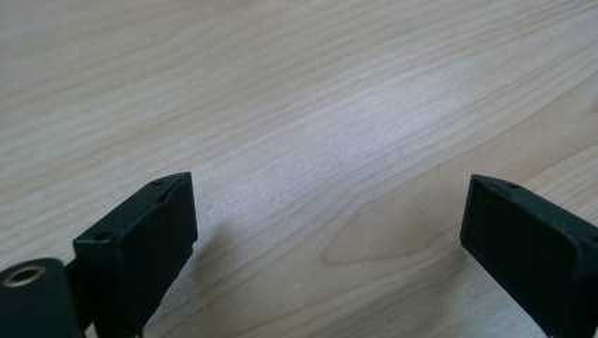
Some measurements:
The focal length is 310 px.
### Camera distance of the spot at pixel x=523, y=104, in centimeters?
12.5 centimeters

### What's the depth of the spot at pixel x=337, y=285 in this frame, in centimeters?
9.6 centimeters

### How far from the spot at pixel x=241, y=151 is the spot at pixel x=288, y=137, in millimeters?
19 millimeters

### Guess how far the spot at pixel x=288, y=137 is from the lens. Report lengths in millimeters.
120 millimeters

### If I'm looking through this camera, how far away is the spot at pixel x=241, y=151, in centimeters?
11.8 centimeters

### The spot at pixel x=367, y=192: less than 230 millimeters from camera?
yes

